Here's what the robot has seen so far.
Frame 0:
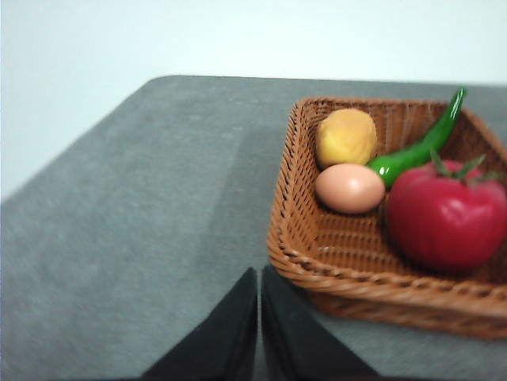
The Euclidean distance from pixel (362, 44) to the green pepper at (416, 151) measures 0.364 meters.
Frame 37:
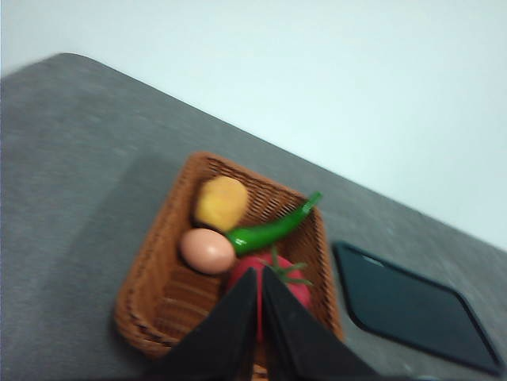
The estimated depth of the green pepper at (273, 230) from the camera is 0.448 meters.
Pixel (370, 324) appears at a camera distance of 0.455 meters.
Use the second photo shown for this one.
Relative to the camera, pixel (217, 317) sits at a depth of 0.089 meters.
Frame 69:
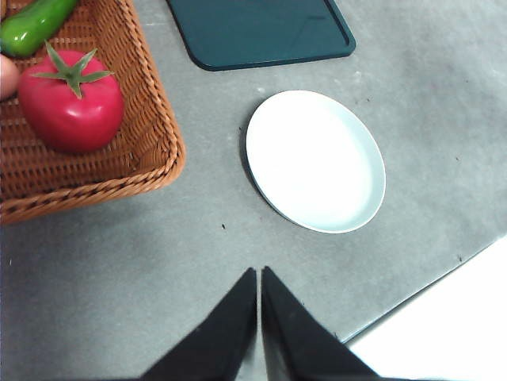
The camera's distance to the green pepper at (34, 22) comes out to 0.330 meters.
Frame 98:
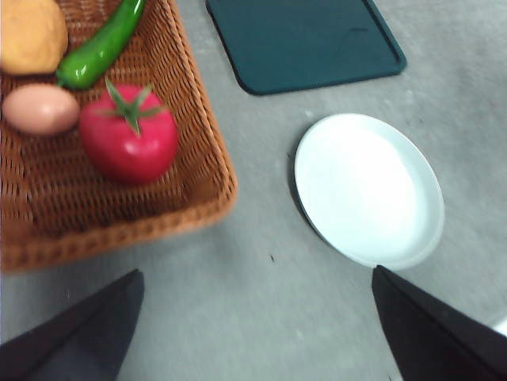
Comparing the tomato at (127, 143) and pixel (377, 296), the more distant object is the tomato at (127, 143).
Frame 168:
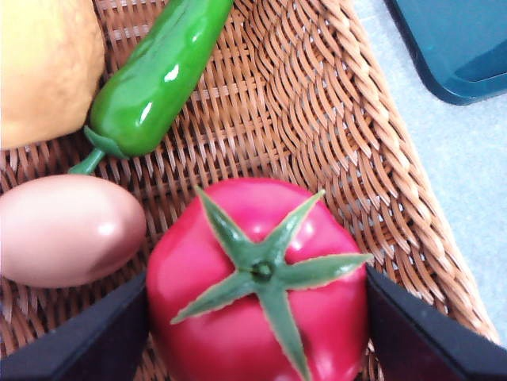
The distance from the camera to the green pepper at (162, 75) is 0.160 meters.
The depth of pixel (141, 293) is 0.107 meters.
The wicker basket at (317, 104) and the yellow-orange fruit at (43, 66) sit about 0.111 meters from each other.
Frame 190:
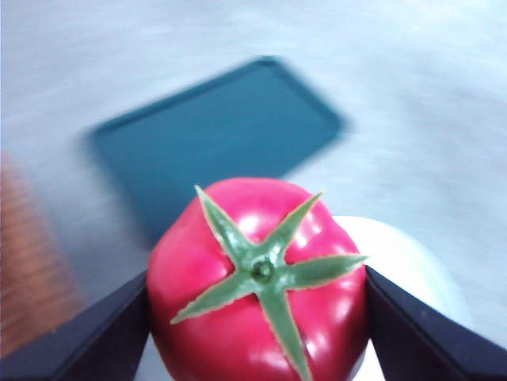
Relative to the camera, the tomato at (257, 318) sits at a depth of 0.102 meters.
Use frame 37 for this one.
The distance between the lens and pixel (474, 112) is 0.745 meters.
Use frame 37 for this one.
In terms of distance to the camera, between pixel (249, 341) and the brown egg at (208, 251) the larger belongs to the brown egg at (208, 251).
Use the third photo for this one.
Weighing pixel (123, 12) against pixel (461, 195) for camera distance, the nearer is pixel (123, 12).
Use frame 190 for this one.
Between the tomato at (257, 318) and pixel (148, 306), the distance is 0.035 meters.
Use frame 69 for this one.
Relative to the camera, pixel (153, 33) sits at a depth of 0.427 meters.
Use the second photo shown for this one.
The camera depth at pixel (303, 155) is 0.796 meters.
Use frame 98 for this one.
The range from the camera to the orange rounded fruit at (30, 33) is 0.306 meters.
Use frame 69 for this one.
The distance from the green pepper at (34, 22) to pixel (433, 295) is 0.514 meters.
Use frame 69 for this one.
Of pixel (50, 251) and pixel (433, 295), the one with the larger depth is pixel (433, 295).
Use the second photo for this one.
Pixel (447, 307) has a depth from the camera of 0.584 meters.
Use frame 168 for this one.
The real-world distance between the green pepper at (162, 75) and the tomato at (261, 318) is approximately 0.113 meters.
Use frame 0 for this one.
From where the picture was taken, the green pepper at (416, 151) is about 0.365 meters away.
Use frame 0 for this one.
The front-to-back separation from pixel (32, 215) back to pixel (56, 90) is 0.411 meters.
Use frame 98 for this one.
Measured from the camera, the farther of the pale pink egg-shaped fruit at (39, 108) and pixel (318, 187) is pixel (318, 187).
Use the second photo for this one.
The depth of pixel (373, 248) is 0.628 meters.
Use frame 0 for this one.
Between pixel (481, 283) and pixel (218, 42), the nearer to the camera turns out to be pixel (481, 283).
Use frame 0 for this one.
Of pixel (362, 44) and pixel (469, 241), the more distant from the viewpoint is pixel (362, 44).
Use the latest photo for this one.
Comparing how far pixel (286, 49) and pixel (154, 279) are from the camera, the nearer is pixel (154, 279).
